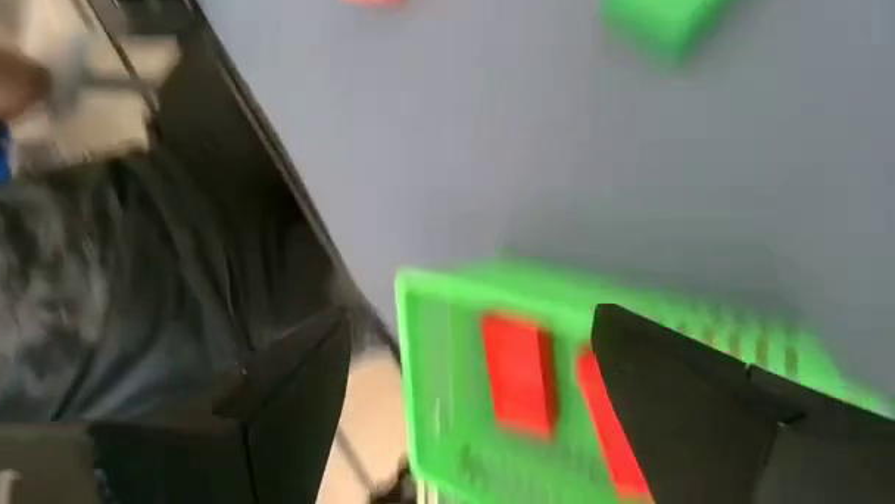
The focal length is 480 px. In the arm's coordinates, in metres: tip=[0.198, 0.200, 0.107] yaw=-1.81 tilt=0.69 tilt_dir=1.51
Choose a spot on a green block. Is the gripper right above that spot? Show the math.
Green block: at (676, 8)
Going straight down, the gripper lands at: (617, 201)
Offset right in the image ≈ 0.009 m
Offset up in the image ≈ 0.064 m
Image right, in the arm's axes = (cos(yaw), sin(yaw)) = (cos(-1.81), sin(-1.81)) = (-0.237, -0.972)
Image up, in the arm's axes = (-sin(yaw), cos(yaw)) = (0.972, -0.237)
Move = offset right × image right + offset up × image up = 0.009 × (-0.237, -0.972) + 0.064 × (0.972, -0.237) = (0.060, -0.024) m
Goal = tip + move = (0.198, 0.200) + (0.060, -0.024) = (0.258, 0.176) m
Distance to move = √(0.060² + (-0.024)²) = 0.065 m
Lined up (within 0.02 m)? 0.065 ≥ 0.02, so no
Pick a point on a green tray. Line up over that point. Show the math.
Green tray: at (568, 401)
Going straight down, the gripper lands at: (617, 201)
Offset right in the image ≈ 0.001 m
Offset up in the image ≈ -0.091 m
Image right, in the arm's axes = (cos(yaw), sin(yaw)) = (cos(-1.81), sin(-1.81)) = (-0.237, -0.972)
Image up, in the arm's axes = (-sin(yaw), cos(yaw)) = (0.972, -0.237)
Move = offset right × image right + offset up × image up = 0.001 × (-0.237, -0.972) + (-0.091) × (0.972, -0.237) = (-0.089, 0.021) m
Goal = tip + move = (0.198, 0.200) + (-0.089, 0.021) = (0.109, 0.221) m
Distance to move = √((-0.089)² + 0.021²) = 0.091 m
Already lined up (within 0.02 m)? 0.091 ≥ 0.02, so no
